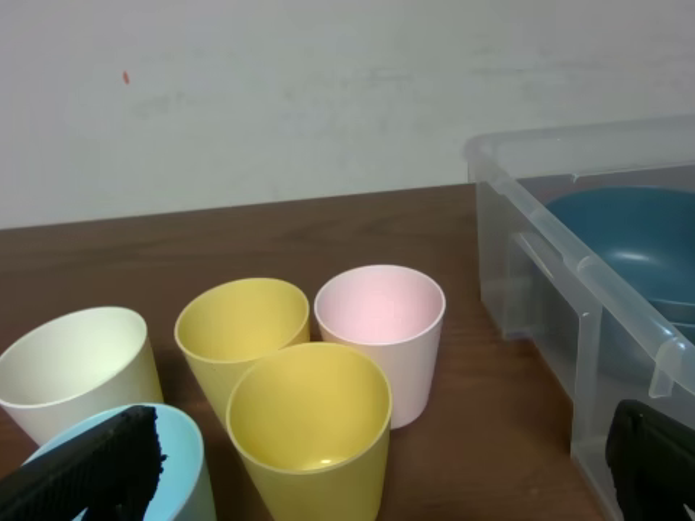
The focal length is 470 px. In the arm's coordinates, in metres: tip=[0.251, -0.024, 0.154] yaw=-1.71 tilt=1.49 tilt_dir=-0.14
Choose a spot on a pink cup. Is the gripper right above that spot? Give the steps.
Pink cup: at (381, 301)
Spot straight below the gripper: below the image
Offset right in the image ≈ 0.001 m
Offset up in the image ≈ 0.192 m
Image right, in the arm's axes = (cos(yaw), sin(yaw)) = (cos(-1.71), sin(-1.71)) = (-0.139, -0.990)
Image up, in the arm's axes = (-sin(yaw), cos(yaw)) = (0.990, -0.139)
Move = offset right × image right + offset up × image up = 0.001 × (-0.139, -0.990) + 0.192 × (0.990, -0.139) = (0.190, -0.028) m
New position = tip + move = (0.251, -0.024) + (0.190, -0.028) = (0.441, -0.052) m
Distance to move = √(0.190² + (-0.028)²) = 0.192 m
Lined up (within 0.02 m)? 0.192 ≥ 0.02, so no
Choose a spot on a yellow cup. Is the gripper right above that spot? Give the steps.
Yellow cup: at (243, 320)
Spot straight below the gripper: below the image
Offset right in the image ≈ -0.090 m
Offset up in the image ≈ 0.184 m
Image right, in the arm's axes = (cos(yaw), sin(yaw)) = (cos(-1.71), sin(-1.71)) = (-0.139, -0.990)
Image up, in the arm's axes = (-sin(yaw), cos(yaw)) = (0.990, -0.139)
Move = offset right × image right + offset up × image up = -0.090 × (-0.139, -0.990) + 0.184 × (0.990, -0.139) = (0.195, 0.064) m
New position = tip + move = (0.251, -0.024) + (0.195, 0.064) = (0.446, 0.040) m
Distance to move = √(0.195² + 0.064²) = 0.205 m
Lined up (within 0.02 m)? 0.205 ≥ 0.02, so no
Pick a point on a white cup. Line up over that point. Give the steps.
White cup: at (73, 371)
Spot straight below the gripper: below the image
Offset right in the image ≈ -0.187 m
Offset up in the image ≈ 0.143 m
Image right, in the arm's axes = (cos(yaw), sin(yaw)) = (cos(-1.71), sin(-1.71)) = (-0.139, -0.990)
Image up, in the arm's axes = (-sin(yaw), cos(yaw)) = (0.990, -0.139)
Move = offset right × image right + offset up × image up = -0.187 × (-0.139, -0.990) + 0.143 × (0.990, -0.139) = (0.168, 0.165) m
New position = tip + move = (0.251, -0.024) + (0.168, 0.165) = (0.419, 0.141) m
Distance to move = √(0.168² + 0.165²) = 0.235 m
Lined up already (within 0.02 m)? 0.235 ≥ 0.02, so no
